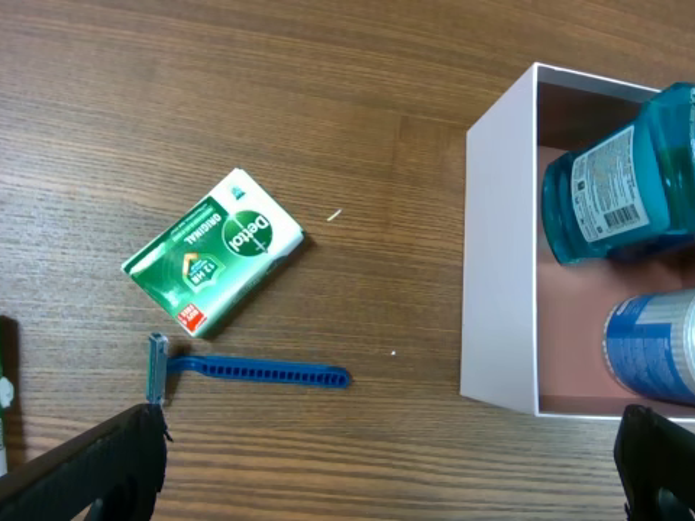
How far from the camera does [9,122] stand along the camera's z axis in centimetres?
29.4

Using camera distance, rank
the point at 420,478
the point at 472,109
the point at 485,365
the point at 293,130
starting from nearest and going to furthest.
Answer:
the point at 485,365 < the point at 420,478 < the point at 293,130 < the point at 472,109

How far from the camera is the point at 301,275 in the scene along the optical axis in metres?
0.304

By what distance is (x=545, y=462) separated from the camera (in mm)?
307

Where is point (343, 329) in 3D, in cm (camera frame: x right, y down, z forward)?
(-0.2, 4.4, 30.2)

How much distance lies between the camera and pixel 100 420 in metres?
0.273

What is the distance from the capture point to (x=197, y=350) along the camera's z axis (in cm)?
28.7

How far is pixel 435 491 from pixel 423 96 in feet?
0.891

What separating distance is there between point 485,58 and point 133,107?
0.252m

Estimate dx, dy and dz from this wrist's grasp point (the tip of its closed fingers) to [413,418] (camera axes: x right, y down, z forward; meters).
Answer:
(0.034, 0.068, 0.204)

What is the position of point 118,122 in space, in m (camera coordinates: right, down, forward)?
(-0.141, -0.085, 0.304)

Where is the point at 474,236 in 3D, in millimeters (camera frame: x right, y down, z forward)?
(85, -16, 308)

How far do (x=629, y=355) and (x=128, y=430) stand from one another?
312mm

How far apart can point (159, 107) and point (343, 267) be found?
15.4 cm

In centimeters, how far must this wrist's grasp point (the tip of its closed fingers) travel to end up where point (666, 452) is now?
5.0

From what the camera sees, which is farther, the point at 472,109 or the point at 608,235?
the point at 472,109

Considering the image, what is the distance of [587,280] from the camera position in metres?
0.334

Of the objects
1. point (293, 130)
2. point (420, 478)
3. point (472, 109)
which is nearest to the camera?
point (420, 478)

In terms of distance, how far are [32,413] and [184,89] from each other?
209 millimetres

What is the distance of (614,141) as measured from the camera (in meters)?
0.255

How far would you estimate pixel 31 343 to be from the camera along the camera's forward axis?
27.5 cm

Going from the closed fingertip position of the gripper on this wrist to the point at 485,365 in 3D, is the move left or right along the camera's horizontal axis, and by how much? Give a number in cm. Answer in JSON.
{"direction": "right", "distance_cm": 7.4}

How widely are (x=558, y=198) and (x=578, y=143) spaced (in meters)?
0.059

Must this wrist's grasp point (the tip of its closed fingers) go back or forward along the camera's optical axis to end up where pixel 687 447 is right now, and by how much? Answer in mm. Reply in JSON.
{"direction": "back", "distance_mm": 27}

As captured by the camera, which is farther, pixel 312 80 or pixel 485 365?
pixel 312 80

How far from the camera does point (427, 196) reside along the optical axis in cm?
32.7

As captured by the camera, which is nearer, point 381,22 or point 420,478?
point 420,478
